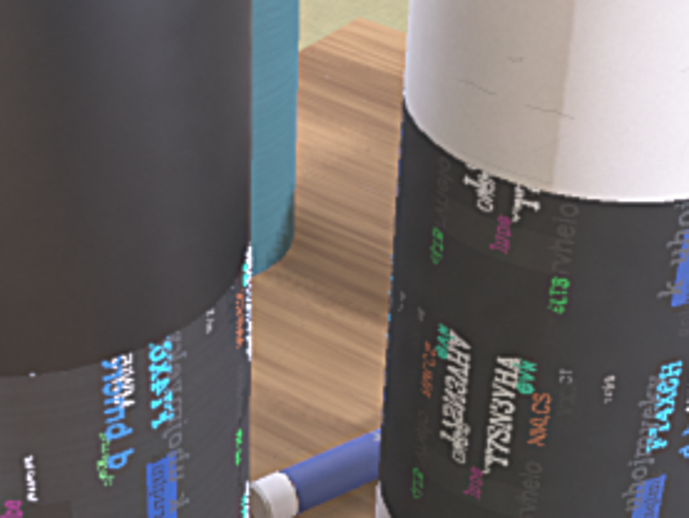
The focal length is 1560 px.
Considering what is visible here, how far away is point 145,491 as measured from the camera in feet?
0.949

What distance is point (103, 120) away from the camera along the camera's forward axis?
0.796ft

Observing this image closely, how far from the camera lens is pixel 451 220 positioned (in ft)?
1.110

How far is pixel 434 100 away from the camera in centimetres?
33.1

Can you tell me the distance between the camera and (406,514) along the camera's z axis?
1.293 ft

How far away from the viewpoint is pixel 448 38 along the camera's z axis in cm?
31.9

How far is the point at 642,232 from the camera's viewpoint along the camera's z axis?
322mm
